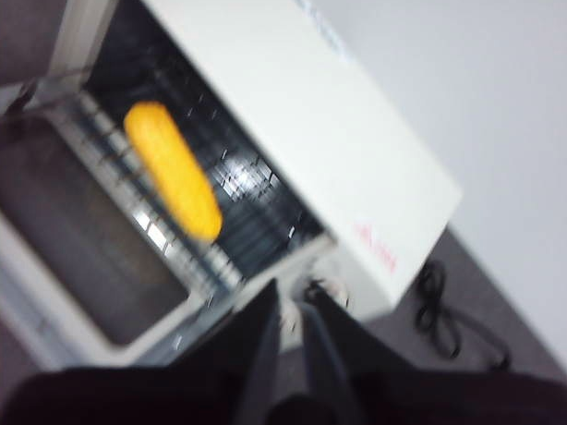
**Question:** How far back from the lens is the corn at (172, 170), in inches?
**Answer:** 14 inches

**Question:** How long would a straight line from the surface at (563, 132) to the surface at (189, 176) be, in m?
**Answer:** 0.57 meters

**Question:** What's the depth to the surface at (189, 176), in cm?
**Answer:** 37 centimeters

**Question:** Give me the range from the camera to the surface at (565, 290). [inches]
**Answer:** 29 inches

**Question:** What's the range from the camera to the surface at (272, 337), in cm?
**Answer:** 11 centimeters

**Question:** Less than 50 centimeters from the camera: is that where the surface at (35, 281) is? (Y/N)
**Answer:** Y

